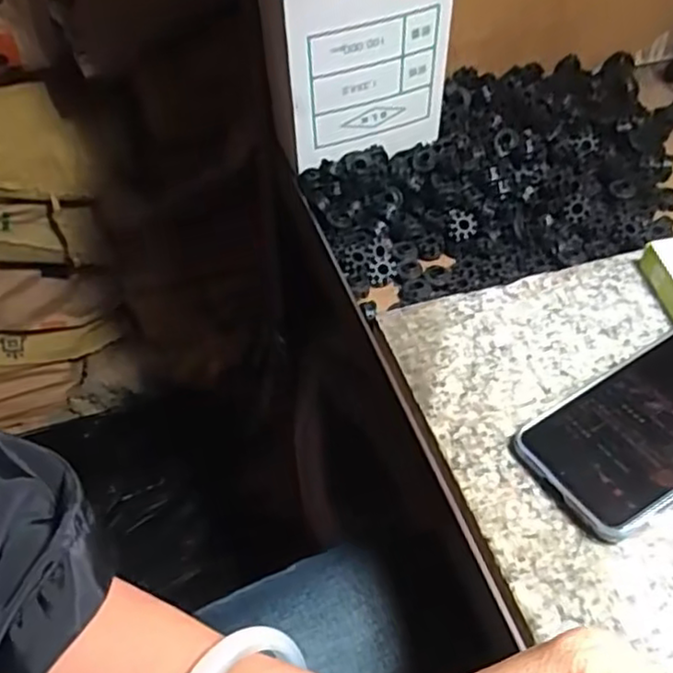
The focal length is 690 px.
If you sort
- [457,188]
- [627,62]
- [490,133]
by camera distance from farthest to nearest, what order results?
[627,62] → [490,133] → [457,188]

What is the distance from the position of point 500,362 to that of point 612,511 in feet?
0.37

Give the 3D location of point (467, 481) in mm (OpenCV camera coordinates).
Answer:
(68, 77, 351)

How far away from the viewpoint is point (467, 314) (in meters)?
0.44

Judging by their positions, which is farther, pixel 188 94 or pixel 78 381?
pixel 78 381

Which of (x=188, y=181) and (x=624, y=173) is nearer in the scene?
(x=624, y=173)

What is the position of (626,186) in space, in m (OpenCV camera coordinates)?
(0.212, -0.106, 0.535)

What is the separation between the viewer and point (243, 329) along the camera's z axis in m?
1.28

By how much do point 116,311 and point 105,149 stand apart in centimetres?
30.5

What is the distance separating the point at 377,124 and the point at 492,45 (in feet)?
0.53

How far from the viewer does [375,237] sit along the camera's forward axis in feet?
1.65

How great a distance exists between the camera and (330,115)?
51.4 centimetres

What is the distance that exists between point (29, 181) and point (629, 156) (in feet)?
2.50

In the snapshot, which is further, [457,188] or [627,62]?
[627,62]

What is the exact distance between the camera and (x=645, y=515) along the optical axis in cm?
32.0

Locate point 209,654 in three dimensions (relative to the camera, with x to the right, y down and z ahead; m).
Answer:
(-0.043, 0.108, 0.219)

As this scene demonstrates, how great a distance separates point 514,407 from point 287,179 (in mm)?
733

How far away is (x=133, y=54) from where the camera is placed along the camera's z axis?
2.865 ft

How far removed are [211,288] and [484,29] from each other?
697 millimetres

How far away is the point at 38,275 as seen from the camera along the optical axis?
1.15 m

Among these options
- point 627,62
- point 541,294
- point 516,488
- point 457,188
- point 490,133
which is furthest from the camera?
point 627,62

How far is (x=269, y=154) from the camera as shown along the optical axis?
1.02m

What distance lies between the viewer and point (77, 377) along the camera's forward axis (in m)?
1.28
